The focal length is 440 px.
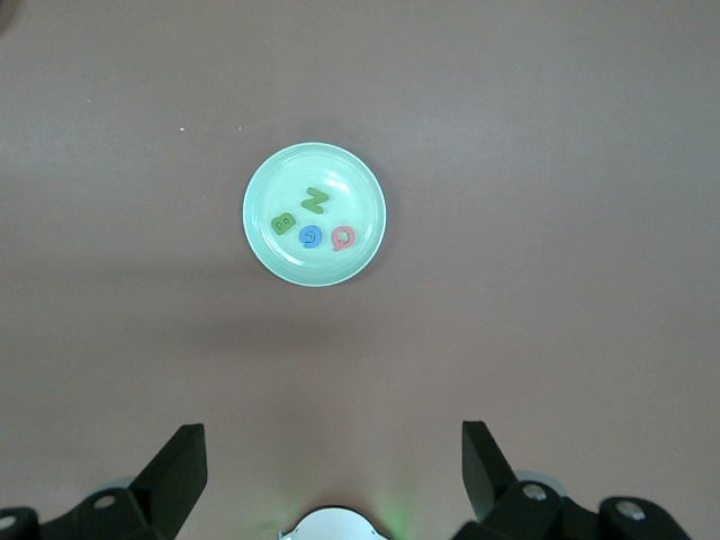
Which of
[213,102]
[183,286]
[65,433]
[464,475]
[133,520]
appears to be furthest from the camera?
[65,433]

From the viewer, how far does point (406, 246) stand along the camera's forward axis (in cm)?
63.2

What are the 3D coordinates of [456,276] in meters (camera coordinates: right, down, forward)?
(0.137, 0.006, 0.638)

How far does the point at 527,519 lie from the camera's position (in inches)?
3.72

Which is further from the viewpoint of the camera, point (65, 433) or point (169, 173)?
point (65, 433)

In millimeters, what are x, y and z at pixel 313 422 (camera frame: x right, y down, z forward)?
(-78, 237, 684)

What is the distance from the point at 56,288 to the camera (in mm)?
652

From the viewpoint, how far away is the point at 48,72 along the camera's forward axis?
59.6 cm

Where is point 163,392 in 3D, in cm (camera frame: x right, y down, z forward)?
(-31.2, 18.9, 67.9)

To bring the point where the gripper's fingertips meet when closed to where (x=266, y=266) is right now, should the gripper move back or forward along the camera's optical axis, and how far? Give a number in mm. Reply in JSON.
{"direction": "forward", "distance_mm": 450}

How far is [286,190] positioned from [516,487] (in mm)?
556

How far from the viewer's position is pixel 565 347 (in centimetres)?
65.4

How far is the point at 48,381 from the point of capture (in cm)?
68.0

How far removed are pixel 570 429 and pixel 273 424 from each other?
0.468 m

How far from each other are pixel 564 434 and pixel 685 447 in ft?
0.636

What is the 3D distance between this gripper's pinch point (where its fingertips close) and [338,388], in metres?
0.524

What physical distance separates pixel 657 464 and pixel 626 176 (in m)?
0.460

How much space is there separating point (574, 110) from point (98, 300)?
2.435 feet

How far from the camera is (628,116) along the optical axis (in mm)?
593

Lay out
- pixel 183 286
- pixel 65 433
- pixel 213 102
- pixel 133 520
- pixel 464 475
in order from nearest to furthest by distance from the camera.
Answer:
pixel 133 520 → pixel 464 475 → pixel 213 102 → pixel 183 286 → pixel 65 433

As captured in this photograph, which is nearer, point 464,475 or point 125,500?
point 125,500

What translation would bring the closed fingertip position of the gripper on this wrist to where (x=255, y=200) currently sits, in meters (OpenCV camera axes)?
(-0.138, -0.159, 0.443)

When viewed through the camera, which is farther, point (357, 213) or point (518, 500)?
point (357, 213)

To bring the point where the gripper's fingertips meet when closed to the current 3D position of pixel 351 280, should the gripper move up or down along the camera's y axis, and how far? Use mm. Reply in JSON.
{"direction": "up", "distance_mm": 47}

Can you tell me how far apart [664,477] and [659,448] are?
0.174 feet

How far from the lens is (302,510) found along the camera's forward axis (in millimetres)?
713

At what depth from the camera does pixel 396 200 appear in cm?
62.0
